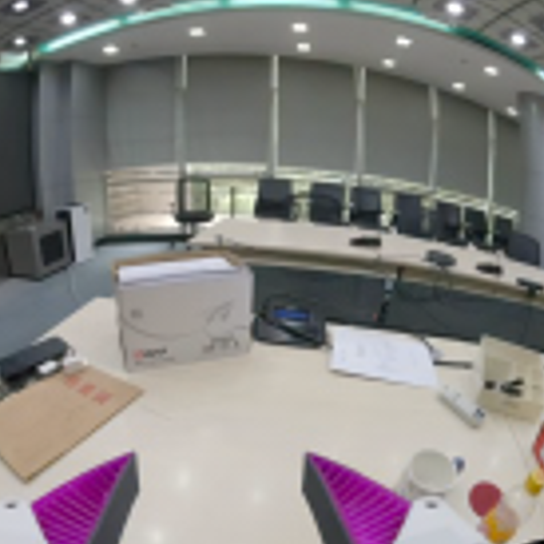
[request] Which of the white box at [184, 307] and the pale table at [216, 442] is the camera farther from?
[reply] The white box.
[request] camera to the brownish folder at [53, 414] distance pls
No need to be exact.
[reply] 2 ft.
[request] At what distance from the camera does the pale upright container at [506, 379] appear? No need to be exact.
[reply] 2 ft.
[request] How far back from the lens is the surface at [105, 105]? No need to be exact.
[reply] 15 ft.
